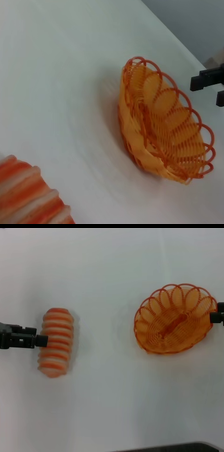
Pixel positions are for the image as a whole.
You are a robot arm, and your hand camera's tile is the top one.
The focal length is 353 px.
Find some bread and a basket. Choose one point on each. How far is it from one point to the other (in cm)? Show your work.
Bread: at (20, 195), depth ≈ 22.4 cm
Basket: at (165, 122), depth ≈ 45.6 cm
Offset in the image plane ≈ 15.0 cm
Depth offset = 45.6 - 22.4 = 23.2 cm
Distance = √(offset in the image plane² + depth offset²) = √(15.0² + 23.2²) = 27.6 cm
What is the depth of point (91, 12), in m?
0.591
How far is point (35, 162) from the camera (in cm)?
30.2
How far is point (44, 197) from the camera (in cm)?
23.4
